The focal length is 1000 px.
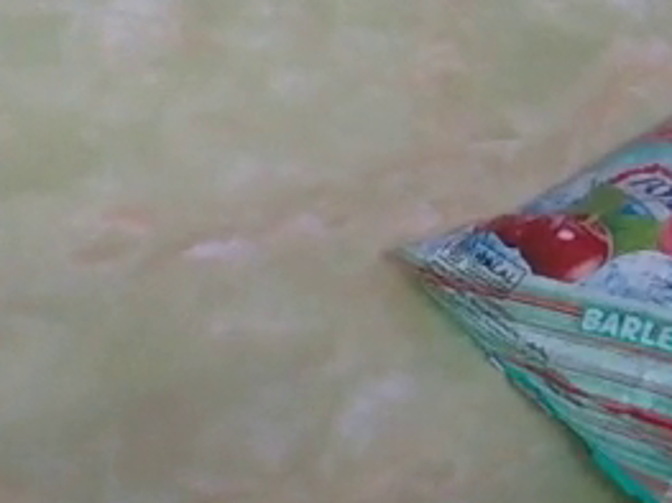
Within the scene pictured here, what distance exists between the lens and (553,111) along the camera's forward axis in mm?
285

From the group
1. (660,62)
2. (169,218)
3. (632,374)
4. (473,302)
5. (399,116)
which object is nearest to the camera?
(632,374)

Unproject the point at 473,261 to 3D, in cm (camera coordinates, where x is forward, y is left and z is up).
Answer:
(22.1, -3.1, -0.2)

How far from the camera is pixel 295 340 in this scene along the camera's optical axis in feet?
0.728

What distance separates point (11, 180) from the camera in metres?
0.244

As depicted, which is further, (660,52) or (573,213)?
(660,52)

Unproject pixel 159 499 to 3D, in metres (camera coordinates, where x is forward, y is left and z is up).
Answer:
(0.194, 0.034, -0.048)

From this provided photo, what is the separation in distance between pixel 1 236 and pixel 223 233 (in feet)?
0.167

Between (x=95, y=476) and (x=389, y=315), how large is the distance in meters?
0.074

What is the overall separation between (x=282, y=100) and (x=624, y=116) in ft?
0.328

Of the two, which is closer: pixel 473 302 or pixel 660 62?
pixel 473 302

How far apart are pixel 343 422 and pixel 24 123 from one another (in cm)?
11.5

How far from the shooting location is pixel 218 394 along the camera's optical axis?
211 millimetres

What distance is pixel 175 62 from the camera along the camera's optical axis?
0.914 feet

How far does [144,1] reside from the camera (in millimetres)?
295

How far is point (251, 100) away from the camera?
10.71 inches

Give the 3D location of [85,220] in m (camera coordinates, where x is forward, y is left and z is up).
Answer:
(0.238, 0.059, 0.007)

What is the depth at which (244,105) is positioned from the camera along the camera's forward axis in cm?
27.0

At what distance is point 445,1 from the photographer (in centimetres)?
31.4

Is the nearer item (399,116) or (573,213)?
(573,213)

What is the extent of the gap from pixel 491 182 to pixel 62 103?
115mm

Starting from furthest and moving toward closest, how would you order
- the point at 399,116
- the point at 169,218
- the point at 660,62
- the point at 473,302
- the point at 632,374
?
1. the point at 660,62
2. the point at 399,116
3. the point at 169,218
4. the point at 473,302
5. the point at 632,374

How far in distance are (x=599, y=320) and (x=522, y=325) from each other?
0.053 ft
